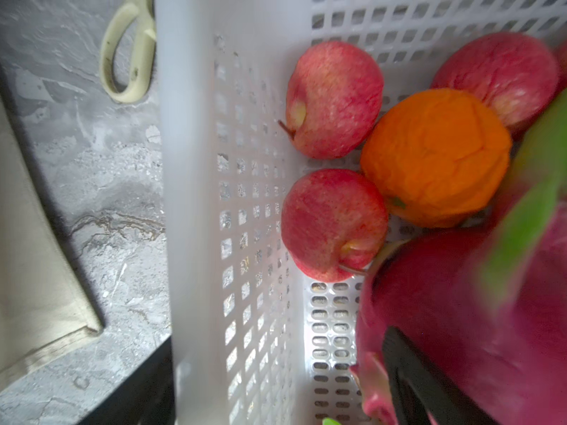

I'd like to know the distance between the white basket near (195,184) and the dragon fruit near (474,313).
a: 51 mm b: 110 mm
b
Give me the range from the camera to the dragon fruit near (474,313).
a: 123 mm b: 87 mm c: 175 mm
b
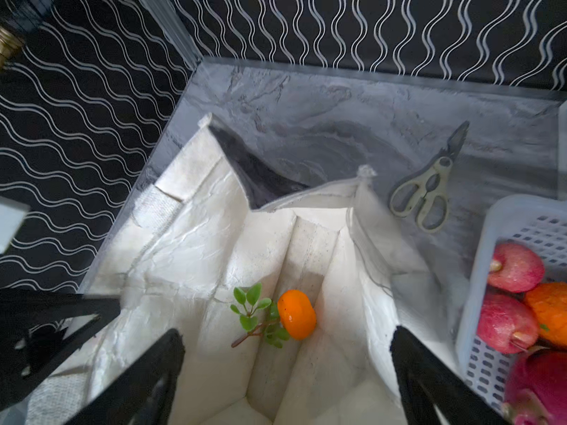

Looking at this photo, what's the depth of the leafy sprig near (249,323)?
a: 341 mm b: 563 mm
a
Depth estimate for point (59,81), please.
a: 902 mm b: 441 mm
b
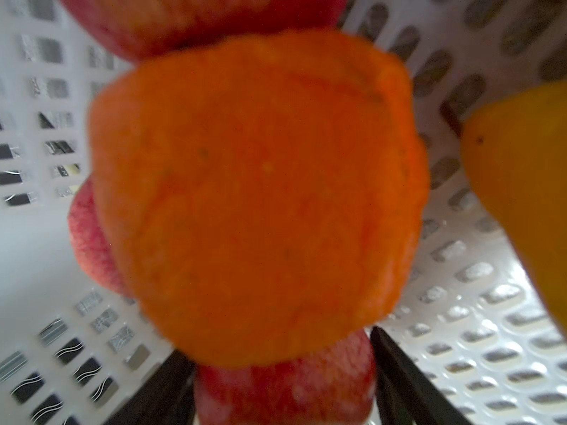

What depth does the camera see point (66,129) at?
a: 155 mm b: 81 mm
b
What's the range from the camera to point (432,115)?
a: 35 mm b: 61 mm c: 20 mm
b
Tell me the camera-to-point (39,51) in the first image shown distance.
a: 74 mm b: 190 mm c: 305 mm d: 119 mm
b
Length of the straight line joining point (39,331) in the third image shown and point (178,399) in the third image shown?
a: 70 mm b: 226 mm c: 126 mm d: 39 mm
a
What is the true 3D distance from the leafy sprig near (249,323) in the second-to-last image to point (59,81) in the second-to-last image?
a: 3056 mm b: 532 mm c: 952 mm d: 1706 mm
b
